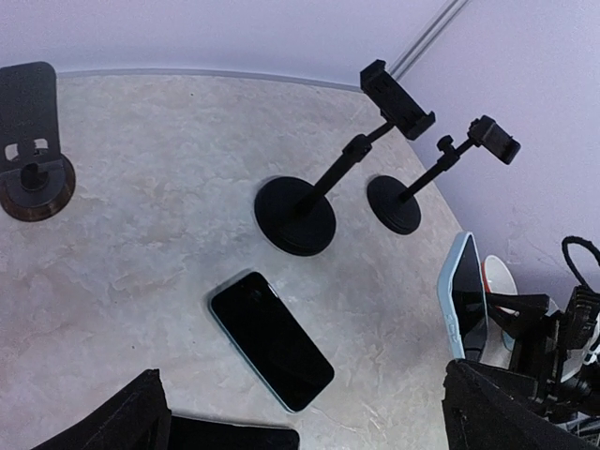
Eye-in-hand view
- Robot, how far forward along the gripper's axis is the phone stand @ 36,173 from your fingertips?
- 0.202 m.
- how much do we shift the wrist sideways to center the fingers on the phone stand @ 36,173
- 0.277 m to the left.
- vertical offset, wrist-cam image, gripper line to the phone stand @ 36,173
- 0.019 m up.
